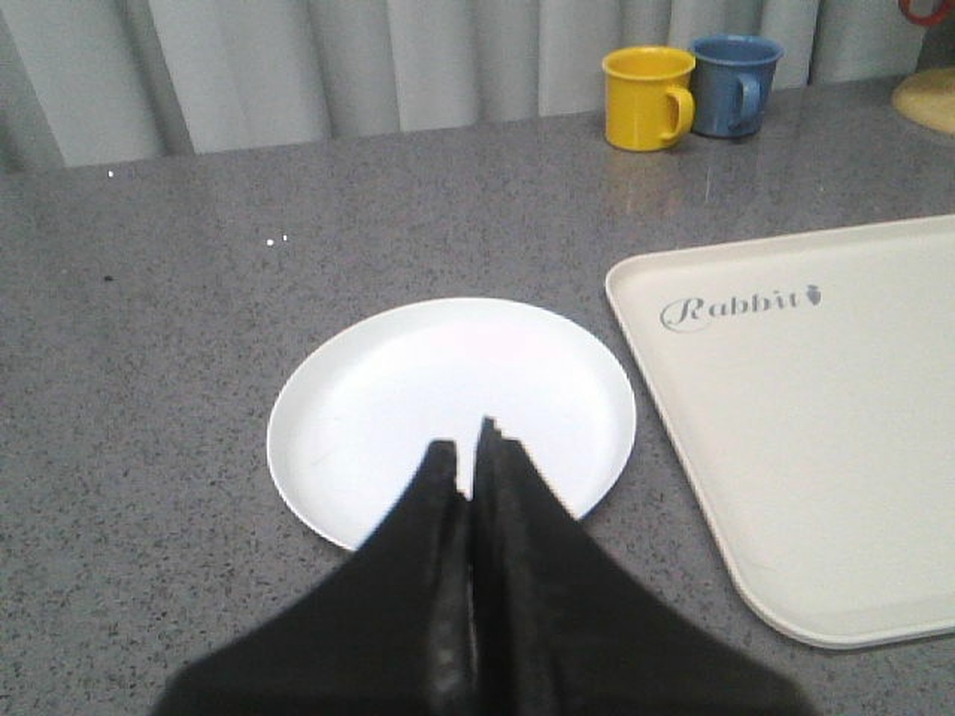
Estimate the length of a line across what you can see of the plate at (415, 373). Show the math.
True span ~ 18.5 cm
Edge pixels: (268, 442), (632, 391)
Span in the image = sqrt((632 - 268)**2 + (442 - 391)**2) = 368 px
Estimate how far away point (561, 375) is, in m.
0.41
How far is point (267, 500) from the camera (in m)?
0.36
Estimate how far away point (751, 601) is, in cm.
28.5
